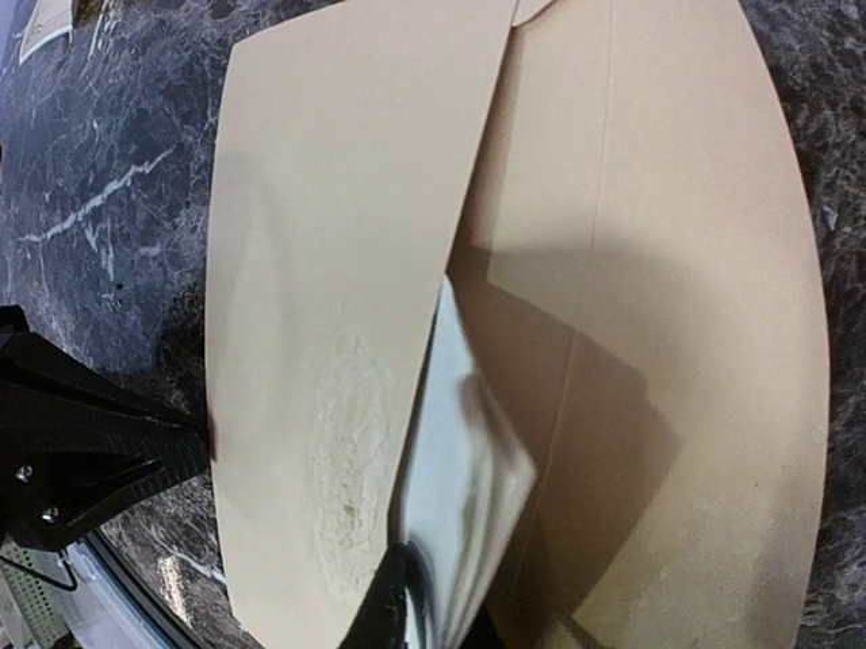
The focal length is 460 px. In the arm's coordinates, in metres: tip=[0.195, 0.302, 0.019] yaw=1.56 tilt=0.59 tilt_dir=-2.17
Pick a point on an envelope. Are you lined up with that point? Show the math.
Envelope: at (582, 158)
Going straight down, the gripper lands at: (441, 540)
Offset right in the picture ≈ 0.029 m
Offset up in the picture ≈ 0.082 m
Picture right, in the arm's axes = (cos(yaw), sin(yaw)) = (cos(1.56), sin(1.56)) = (0.011, 1.000)
Picture up, in the arm's axes = (-sin(yaw), cos(yaw)) = (-1.000, 0.011)
Move = offset right × picture right + offset up × picture up = 0.029 × (0.011, 1.000) + 0.082 × (-1.000, 0.011) = (-0.082, 0.030) m
New position = tip + move = (0.195, 0.302) + (-0.082, 0.030) = (0.113, 0.332) m
Distance to move = √((-0.082)² + 0.030²) = 0.087 m
Lined up (within 0.02 m)? 0.087 ≥ 0.02, so no
